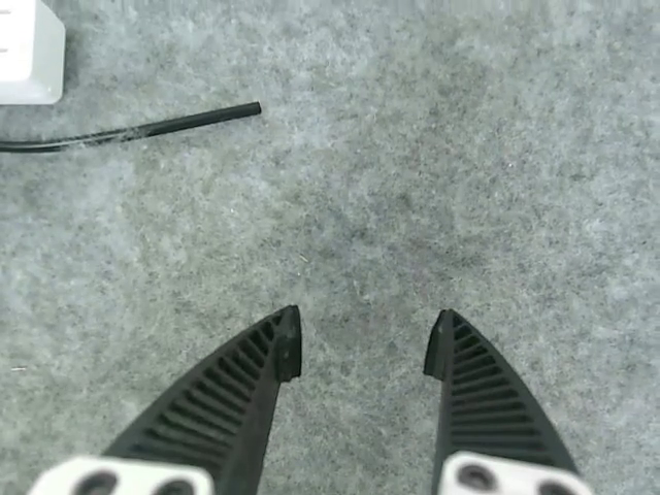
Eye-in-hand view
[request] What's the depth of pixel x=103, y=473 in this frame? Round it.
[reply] The depth is 7 cm.
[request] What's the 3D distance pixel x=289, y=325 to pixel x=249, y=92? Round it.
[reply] Around 8 cm.
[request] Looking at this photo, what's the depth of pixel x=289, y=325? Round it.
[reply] Roughly 12 cm.
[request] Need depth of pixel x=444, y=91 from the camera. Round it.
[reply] It's 17 cm away.
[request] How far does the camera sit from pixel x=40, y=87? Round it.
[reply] It's 14 cm away.
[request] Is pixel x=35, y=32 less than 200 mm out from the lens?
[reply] Yes
